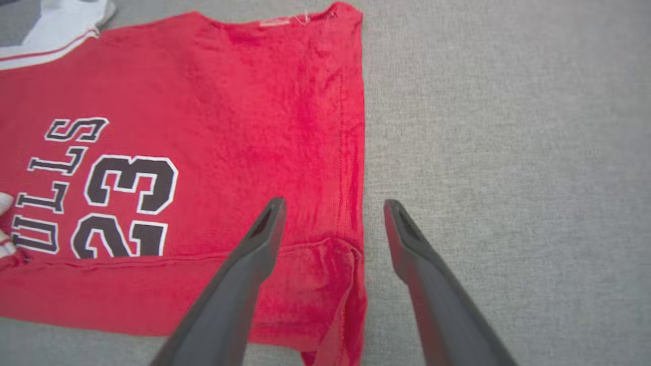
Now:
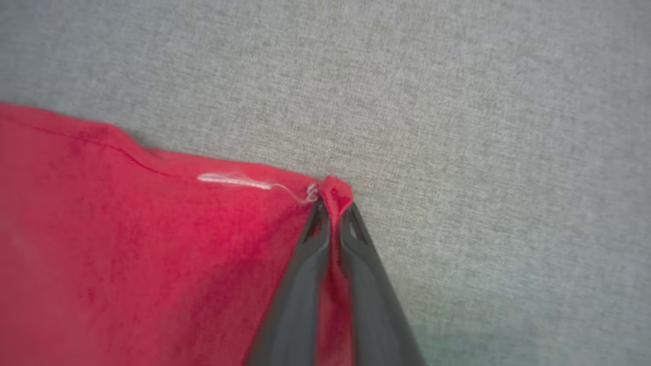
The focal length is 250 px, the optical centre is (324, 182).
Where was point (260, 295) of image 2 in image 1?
[298, 60]
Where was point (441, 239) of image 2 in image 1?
[375, 26]
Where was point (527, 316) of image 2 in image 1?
[429, 43]
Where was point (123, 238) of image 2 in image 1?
[233, 58]
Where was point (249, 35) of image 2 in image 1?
out of view
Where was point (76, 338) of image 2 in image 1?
[215, 100]
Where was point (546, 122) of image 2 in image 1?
out of view
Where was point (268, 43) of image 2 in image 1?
out of view
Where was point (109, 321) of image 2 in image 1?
[231, 89]
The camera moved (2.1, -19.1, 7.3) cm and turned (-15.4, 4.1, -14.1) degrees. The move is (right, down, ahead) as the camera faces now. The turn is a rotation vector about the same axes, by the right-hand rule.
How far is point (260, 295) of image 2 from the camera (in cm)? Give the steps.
In image 1: (298, 60)
Lens distortion: small
Without the rotation = (298, 60) rotated by (15.4, -4.1, 14.1) degrees = (319, -45)
Parallax in y = -45 − 295 = -340 px
Pixels from centre = -45 − 182 = -227 px
Depth = (focal length × move down − pixels from centre × move ahead) ÷ parallax = (250 × (-19.1) − (-227) × 7.3) ÷ (-340) = (-4775 − (-1657.1)) ÷ (-340) = -3117.9 ÷ (-340) = 9.2 cm
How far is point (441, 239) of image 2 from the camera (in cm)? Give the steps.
In image 1: (375, 26)
Lens distortion: small
Without the rotation = (375, 26) rotated by (15.4, -4.1, 14.1) degrees = (420, -63)
Parallax in y = -63 − 239 = -302 px
Pixels from centre = -63 − 182 = -245 px
Depth = (focal length × move down − pixels from centre × move ahead) ÷ parallax = (250 × (-19.1) − (-245) × 7.3) ÷ (-302) = (-4775 − (-1788.5)) ÷ (-302) = -2986.5 ÷ (-302) = 9.9 cm
